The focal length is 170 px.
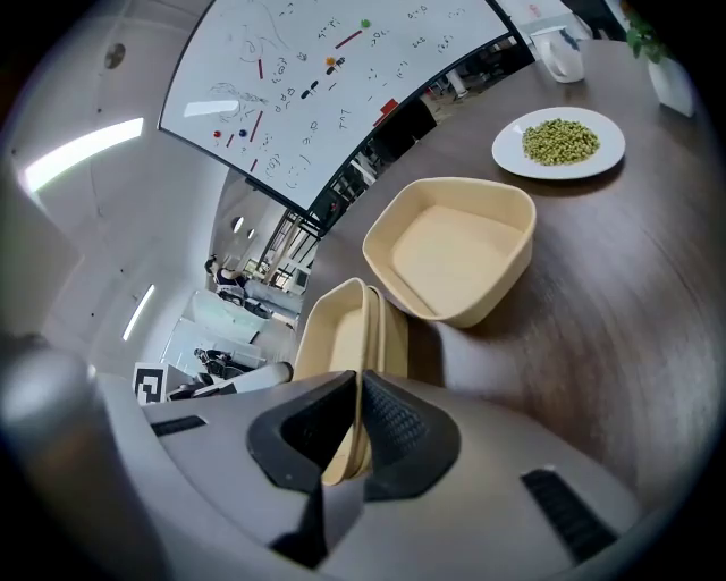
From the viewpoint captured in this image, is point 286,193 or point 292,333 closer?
point 286,193

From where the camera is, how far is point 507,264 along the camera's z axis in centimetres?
7.8

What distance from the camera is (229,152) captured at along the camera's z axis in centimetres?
49.7

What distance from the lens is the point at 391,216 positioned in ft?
0.712

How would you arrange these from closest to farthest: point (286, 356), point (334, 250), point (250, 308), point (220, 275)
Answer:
point (334, 250), point (220, 275), point (250, 308), point (286, 356)

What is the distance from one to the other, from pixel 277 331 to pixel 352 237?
390.5 cm

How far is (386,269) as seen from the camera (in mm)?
203

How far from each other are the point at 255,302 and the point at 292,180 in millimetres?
2148

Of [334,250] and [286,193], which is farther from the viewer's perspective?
[286,193]

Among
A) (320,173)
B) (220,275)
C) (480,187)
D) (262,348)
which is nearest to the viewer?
(480,187)

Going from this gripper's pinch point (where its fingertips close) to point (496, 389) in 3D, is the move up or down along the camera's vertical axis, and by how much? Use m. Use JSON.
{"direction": "down", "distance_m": 0.020}

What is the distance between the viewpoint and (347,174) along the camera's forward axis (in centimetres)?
256.1

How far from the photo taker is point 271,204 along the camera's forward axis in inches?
125.91

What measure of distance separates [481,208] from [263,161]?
80.3 centimetres

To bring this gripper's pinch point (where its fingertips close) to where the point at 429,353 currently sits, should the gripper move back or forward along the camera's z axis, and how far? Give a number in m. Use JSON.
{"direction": "forward", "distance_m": 0.035}

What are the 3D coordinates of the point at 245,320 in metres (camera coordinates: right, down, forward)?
(-3.409, 1.057, 4.316)

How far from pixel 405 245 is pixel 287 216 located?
345.2 cm

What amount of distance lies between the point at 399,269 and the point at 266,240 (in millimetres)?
4390

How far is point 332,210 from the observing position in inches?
85.32

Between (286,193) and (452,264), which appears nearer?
(452,264)

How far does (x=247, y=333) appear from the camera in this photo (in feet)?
14.289

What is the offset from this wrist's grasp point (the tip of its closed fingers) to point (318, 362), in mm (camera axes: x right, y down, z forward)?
(-45, 37, 75)

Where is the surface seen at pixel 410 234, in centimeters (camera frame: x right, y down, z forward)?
(6.4, -6.8, 22.3)

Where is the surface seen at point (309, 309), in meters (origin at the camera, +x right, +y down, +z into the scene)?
(-0.135, 0.062, 0.410)

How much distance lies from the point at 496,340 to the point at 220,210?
13.728ft

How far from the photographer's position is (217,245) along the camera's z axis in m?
3.408

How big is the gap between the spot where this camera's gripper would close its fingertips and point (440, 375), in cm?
7.6
